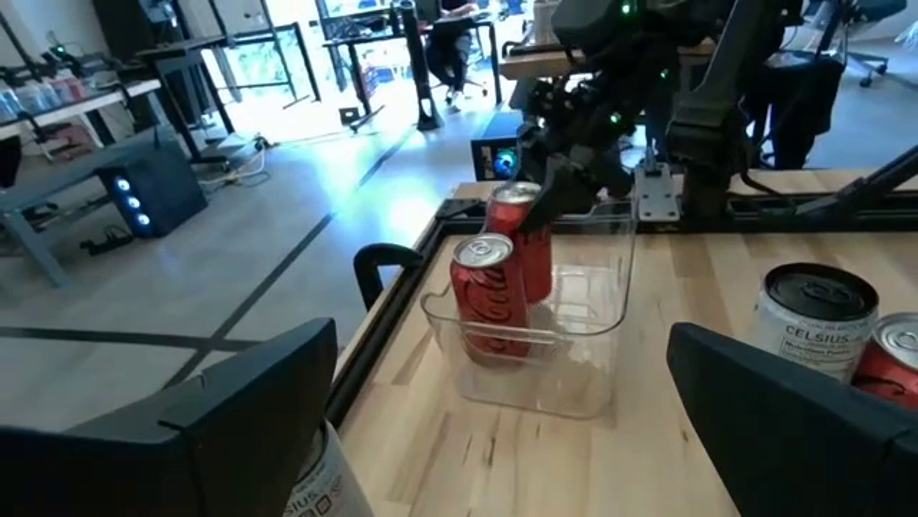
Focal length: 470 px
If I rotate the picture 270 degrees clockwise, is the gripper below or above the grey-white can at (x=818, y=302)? below
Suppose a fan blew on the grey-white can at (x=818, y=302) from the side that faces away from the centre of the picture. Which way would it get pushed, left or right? left
